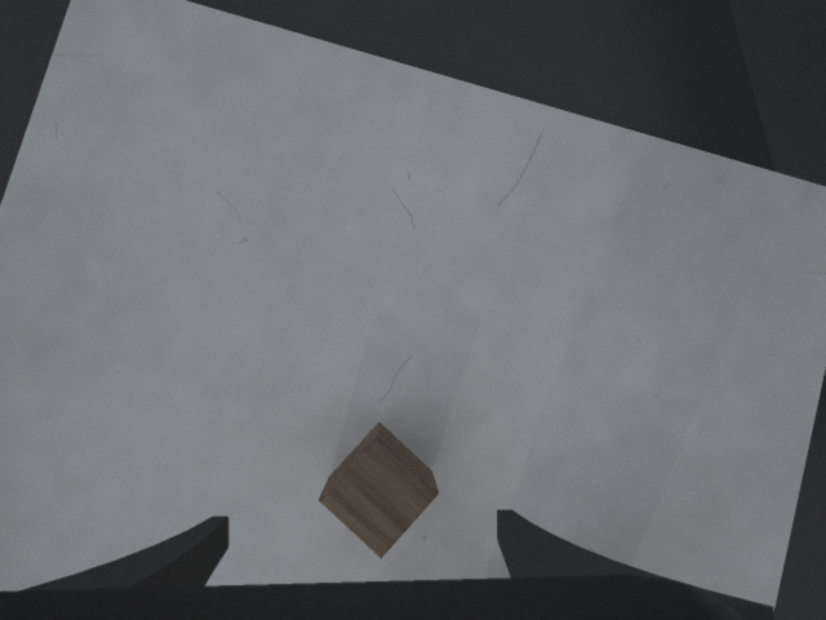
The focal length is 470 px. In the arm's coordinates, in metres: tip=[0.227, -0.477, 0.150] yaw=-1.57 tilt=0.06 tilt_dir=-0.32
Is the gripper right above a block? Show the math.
Block: pixel (380, 490)
Spot straight below the gripper: (372, 471)
Error right in the image ≈ 0.003 m
Error up in the image ≈ -0.007 m
Image right, in the arm's axes = (cos(yaw), sin(yaw)) = (cos(-1.57), sin(-1.57)) = (0.001, -1.000)
Image up, in the arm's axes = (-sin(yaw), cos(yaw)) = (1.000, 0.001)
Move = error right × image right + error up × image up = 0.003 × (0.001, -1.000) + (-0.007) × (1.000, 0.001) = (-0.007, -0.003) m
New position = tip + move = (0.227, -0.477) + (-0.007, -0.003) = (0.220, -0.480) m
Length of the move = √((-0.007)² + (-0.003)²) = 0.008 m
Lined up (within 0.02 m)? 0.008 < 0.02, so yes
